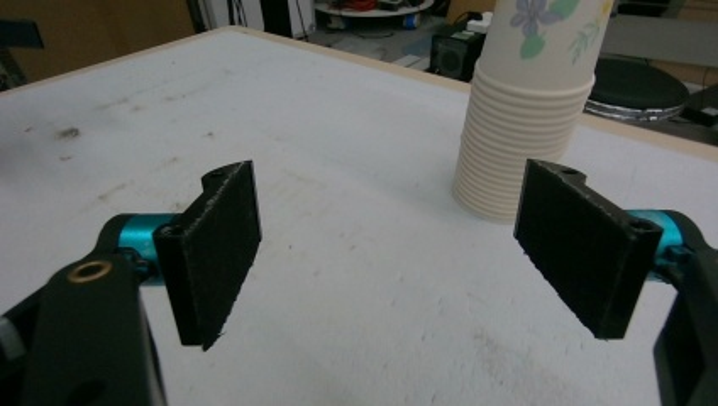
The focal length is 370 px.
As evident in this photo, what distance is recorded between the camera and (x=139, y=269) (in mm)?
76

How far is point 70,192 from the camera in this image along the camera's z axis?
0.317 m

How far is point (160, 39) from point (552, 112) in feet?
6.450

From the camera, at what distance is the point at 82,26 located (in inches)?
58.73

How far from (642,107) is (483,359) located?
98.1 centimetres

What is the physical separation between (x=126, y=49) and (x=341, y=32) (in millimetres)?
1526

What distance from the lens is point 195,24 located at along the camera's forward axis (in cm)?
181.4

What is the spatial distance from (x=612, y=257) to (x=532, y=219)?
0.034m

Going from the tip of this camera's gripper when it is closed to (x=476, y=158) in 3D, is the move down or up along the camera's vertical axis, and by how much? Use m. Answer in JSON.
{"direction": "up", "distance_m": 0.040}

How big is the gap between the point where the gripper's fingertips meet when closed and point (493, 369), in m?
0.131

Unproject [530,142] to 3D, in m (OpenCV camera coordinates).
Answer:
(0.108, -0.038, 0.229)

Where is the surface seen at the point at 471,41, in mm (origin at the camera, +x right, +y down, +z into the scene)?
(461, -659, 1483)

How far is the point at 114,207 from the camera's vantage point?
11.84 inches

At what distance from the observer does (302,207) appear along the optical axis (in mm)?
296

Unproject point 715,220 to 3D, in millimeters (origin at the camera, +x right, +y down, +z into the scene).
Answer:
(268, 13, 274)

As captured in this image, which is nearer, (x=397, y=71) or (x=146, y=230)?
(x=146, y=230)

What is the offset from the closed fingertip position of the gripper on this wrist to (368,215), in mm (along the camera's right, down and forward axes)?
(-1, 1, 174)

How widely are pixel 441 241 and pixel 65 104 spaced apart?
0.481 meters

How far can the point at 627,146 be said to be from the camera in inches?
13.85

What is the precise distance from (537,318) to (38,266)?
1.091ft

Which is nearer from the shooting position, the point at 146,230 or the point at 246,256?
the point at 146,230

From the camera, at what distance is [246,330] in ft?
0.706

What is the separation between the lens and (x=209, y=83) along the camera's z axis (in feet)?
1.597

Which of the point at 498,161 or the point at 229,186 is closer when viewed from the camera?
the point at 229,186

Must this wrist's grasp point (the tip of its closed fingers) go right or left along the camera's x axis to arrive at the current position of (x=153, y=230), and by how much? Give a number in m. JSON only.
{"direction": "left", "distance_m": 0.051}

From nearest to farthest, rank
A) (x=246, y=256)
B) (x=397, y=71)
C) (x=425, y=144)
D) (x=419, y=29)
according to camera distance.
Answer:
(x=246, y=256) → (x=425, y=144) → (x=397, y=71) → (x=419, y=29)

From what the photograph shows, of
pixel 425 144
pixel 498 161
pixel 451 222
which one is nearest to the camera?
pixel 498 161
